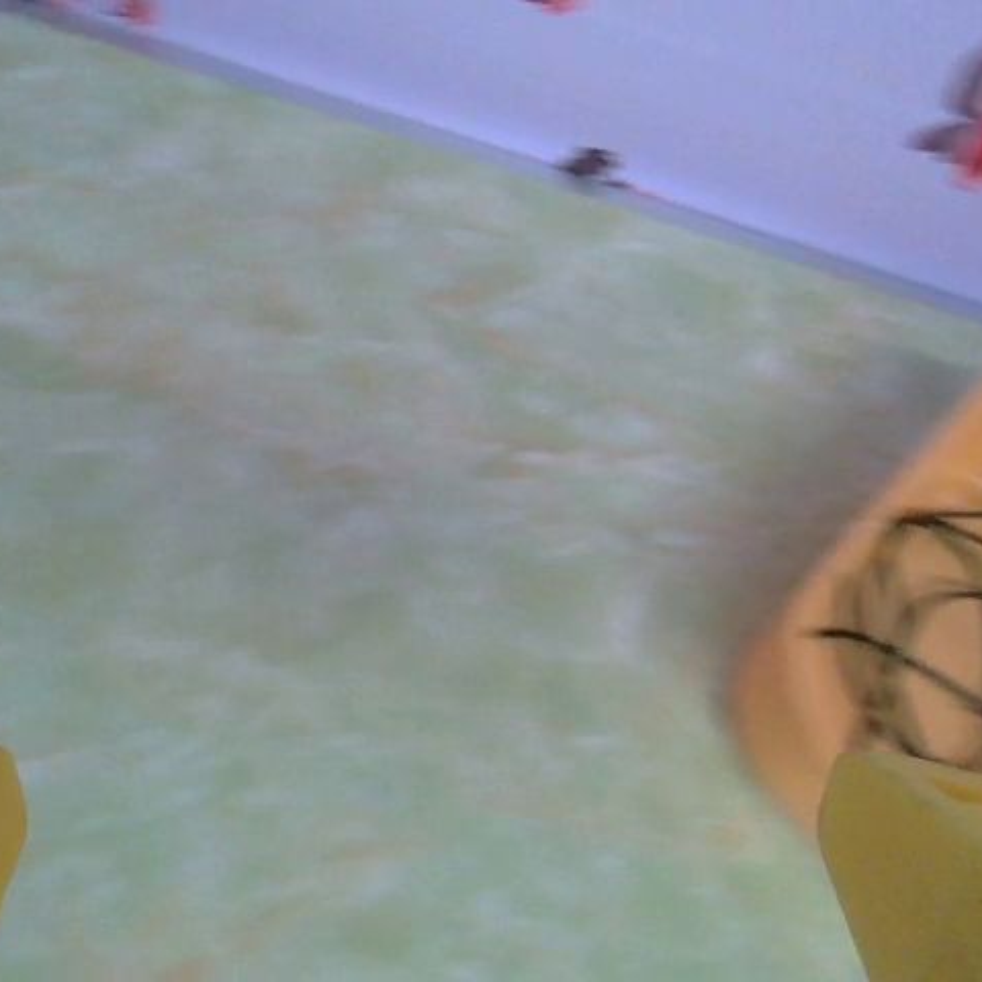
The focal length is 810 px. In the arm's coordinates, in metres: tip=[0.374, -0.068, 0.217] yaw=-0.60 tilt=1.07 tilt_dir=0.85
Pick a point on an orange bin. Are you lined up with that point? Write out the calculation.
Orange bin: pixel (917, 645)
Spot straight below the gripper: (290, 887)
Gap right in the image ~ 0.263 m
Gap up in the image ~ 0.102 m
Image right, in the arm's axes = (cos(yaw), sin(yaw)) = (cos(-0.60), sin(-0.60)) = (0.825, -0.565)
Image up, in the arm's axes = (-sin(yaw), cos(yaw)) = (0.565, 0.825)
Move = gap right * image right + gap up * image up = 0.263 * (0.825, -0.565) + 0.102 * (0.565, 0.825) = (0.275, -0.064) m
New position = tip + move = (0.374, -0.068) + (0.275, -0.064) = (0.649, -0.132) m
Distance to move = sqrt(0.275**2 + (-0.064)**2) = 0.282 m
Lined up (within 0.02 m)? 0.282 >= 0.02, so no
